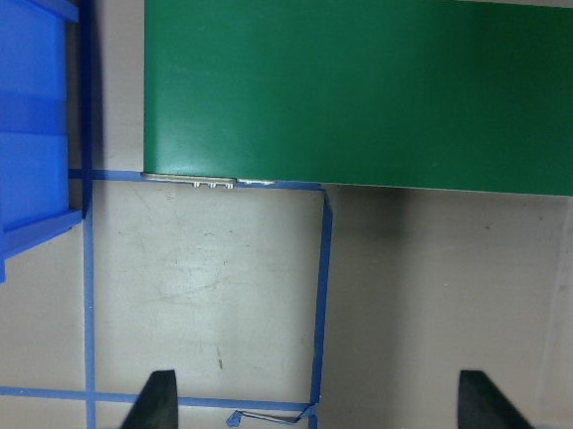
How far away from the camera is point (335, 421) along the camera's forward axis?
0.494 metres

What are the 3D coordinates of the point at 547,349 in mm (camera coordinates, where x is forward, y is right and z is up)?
(481, 272, -141)

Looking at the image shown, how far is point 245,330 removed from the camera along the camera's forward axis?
47.8 centimetres

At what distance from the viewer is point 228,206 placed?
456 mm

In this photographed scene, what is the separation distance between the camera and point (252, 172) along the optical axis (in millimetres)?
382

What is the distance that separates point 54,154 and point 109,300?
0.510 feet

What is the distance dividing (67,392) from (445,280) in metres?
0.413

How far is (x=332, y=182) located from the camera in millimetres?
382

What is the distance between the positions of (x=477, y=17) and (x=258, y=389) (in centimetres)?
40.6

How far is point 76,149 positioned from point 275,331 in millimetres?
268

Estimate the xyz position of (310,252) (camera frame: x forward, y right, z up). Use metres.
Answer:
(0.464, 0.024, -0.039)

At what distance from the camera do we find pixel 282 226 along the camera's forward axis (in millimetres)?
460

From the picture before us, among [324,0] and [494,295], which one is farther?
[494,295]

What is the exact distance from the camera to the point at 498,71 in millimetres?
370

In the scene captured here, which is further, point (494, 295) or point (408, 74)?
point (494, 295)

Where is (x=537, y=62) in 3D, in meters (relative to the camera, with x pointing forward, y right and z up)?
(0.369, 0.201, 0.122)

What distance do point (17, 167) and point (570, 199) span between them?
0.499 meters

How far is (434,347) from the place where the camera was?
0.480 metres

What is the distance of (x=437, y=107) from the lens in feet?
1.230

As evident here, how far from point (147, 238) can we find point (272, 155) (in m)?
0.167
